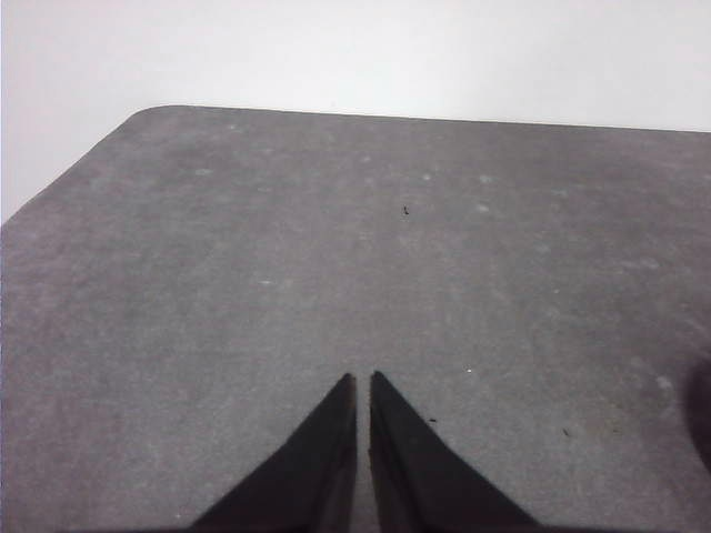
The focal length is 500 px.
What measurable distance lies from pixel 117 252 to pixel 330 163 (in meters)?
0.257

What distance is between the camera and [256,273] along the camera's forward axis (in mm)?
389

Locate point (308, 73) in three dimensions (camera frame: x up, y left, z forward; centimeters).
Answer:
(26.2, 7.5, 68.6)

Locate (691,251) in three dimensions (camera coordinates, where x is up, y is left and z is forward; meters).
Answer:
(0.014, -0.289, 0.447)

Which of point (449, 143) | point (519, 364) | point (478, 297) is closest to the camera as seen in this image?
point (519, 364)

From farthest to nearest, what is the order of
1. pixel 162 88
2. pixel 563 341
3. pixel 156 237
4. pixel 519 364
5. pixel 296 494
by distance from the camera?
pixel 162 88, pixel 156 237, pixel 563 341, pixel 519 364, pixel 296 494

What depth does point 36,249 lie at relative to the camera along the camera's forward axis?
40.2 cm

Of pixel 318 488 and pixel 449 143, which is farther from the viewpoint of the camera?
pixel 449 143

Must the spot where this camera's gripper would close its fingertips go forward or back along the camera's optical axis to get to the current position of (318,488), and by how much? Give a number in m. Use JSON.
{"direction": "back", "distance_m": 0.048}

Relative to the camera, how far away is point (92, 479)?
0.242 meters

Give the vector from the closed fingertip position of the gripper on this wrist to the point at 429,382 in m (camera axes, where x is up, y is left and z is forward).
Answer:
(-0.040, -0.039, 0.181)

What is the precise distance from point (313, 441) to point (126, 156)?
0.561m

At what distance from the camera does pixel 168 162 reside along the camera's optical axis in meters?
0.555

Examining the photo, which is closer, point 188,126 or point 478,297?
point 478,297

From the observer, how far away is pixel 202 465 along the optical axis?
0.823 ft

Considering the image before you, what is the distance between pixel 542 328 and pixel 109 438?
10.81 inches

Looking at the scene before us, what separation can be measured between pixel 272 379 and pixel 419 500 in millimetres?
239

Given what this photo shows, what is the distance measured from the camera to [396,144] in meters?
0.634

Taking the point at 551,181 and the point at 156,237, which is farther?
the point at 551,181

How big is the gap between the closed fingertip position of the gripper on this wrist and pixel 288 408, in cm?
17.3

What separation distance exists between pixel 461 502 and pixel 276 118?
26.98 inches

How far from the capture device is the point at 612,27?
65.8 cm

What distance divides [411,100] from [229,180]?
12.23 inches

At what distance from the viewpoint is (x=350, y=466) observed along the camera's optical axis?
106mm

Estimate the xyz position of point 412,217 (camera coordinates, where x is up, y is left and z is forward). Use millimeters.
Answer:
(48, -46, 478)

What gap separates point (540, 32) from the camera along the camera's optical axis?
661 millimetres

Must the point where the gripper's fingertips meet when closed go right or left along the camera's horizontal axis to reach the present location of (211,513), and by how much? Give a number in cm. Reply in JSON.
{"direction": "left", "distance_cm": 2.2}
